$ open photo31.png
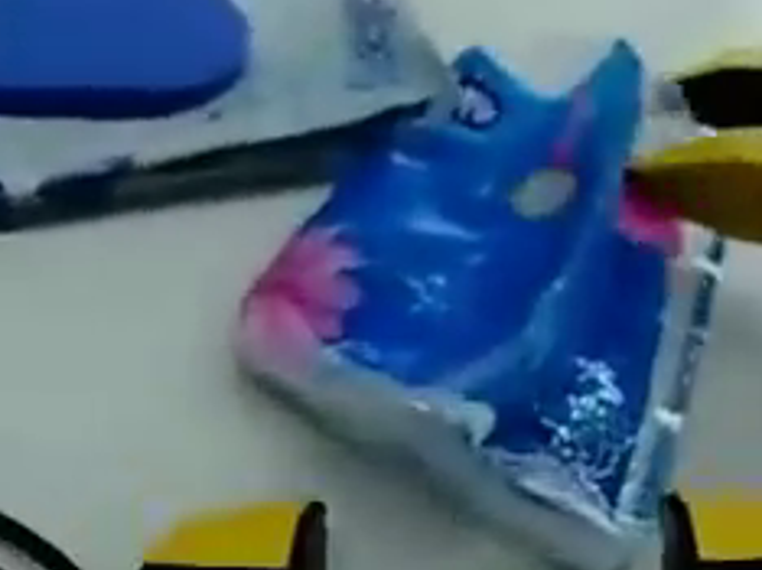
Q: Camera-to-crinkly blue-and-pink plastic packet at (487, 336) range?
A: about 0.147 meters
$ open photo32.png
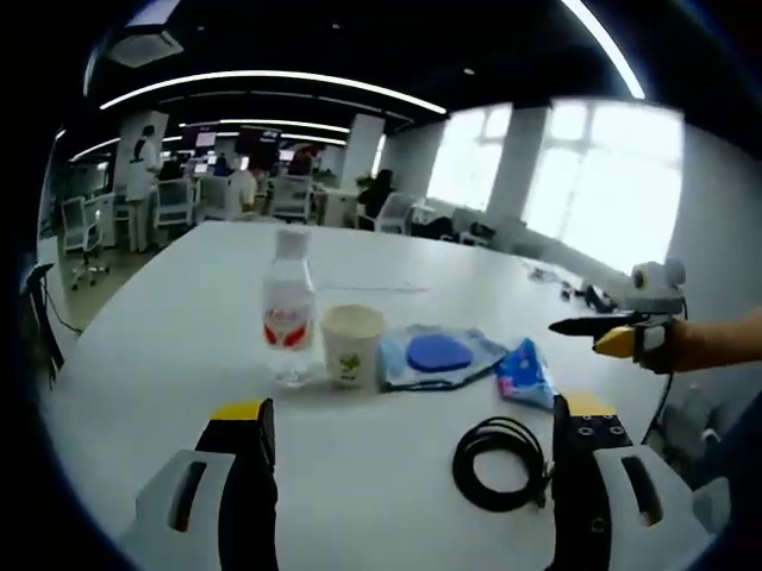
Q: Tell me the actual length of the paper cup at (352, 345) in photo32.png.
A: about 0.101 meters
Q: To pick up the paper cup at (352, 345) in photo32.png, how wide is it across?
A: about 0.055 meters
